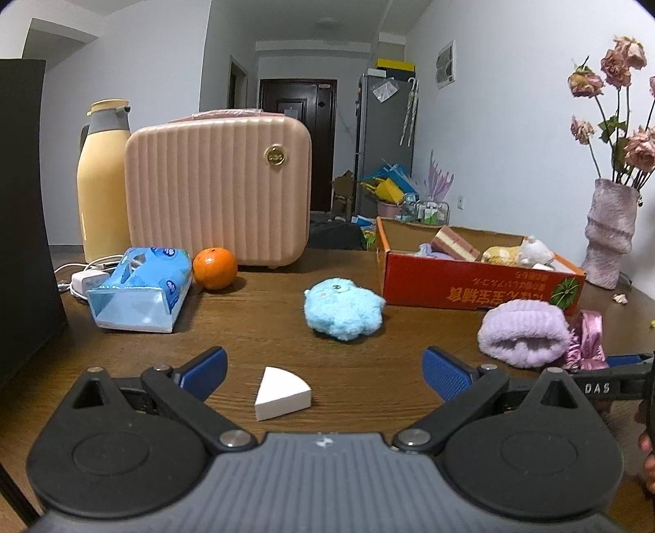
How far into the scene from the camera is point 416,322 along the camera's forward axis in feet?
1.153

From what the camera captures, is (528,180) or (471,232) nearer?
(471,232)

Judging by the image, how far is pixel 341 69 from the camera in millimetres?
3919

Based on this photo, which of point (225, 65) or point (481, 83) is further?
point (225, 65)

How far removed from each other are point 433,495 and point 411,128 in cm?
317.4

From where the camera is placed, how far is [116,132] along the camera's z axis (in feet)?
1.347

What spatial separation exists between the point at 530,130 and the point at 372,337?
1.284 metres

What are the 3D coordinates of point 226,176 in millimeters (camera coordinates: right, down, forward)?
(-143, -140, 411)

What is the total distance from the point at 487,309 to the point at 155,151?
53.7cm

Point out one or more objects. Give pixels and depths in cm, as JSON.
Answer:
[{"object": "white wedge sponge", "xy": [279, 394], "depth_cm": 20.9}, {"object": "tissue pack", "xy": [138, 286], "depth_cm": 27.6}, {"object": "orange", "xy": [215, 267], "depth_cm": 38.6}, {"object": "yellow thermos", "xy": [102, 180], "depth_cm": 40.9}, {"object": "pink ribbed case", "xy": [217, 192], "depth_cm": 41.8}, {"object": "blue plush toy", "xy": [344, 308], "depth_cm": 31.2}]

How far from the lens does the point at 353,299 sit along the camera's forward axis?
329 mm

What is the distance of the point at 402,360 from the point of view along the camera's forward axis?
0.930 ft

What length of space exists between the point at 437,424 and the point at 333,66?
4.989 m

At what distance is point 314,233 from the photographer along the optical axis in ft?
4.155

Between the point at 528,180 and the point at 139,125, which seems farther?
the point at 139,125

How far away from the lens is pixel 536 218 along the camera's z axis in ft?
3.372

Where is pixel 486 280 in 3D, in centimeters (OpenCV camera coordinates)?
(20.9, 0.9, 36.0)

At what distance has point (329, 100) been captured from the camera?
13.627 feet
